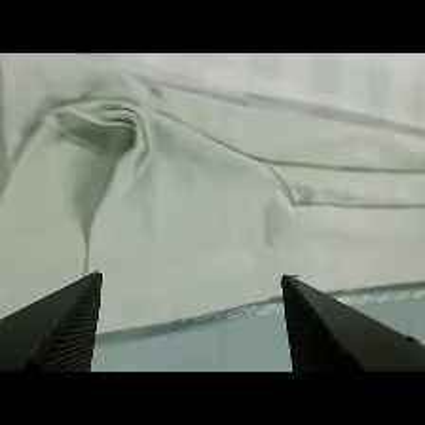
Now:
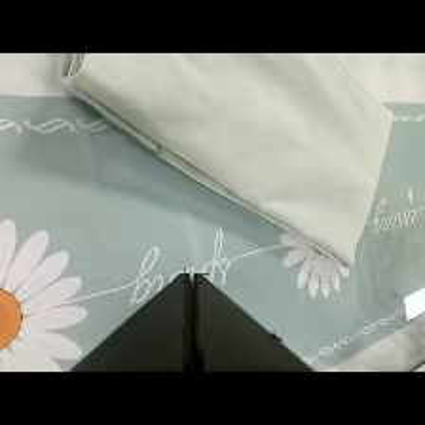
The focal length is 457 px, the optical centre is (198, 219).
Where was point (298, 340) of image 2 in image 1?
out of view
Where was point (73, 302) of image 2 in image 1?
out of view
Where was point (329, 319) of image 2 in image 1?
out of view
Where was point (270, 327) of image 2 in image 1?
out of view
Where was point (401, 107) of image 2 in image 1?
out of view
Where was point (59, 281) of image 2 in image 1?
out of view
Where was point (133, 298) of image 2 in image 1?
out of view
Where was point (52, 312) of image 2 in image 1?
out of view
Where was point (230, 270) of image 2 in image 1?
out of view
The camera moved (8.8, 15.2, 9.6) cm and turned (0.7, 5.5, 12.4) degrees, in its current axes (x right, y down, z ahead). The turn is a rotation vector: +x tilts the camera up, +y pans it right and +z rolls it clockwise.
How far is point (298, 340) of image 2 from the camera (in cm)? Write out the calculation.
Match in image 1: out of view, so can't triangulate
Depth ~ 42.5 cm
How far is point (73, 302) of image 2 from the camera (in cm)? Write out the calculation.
Match in image 1: out of view, so can't triangulate
Depth ~ 29.6 cm
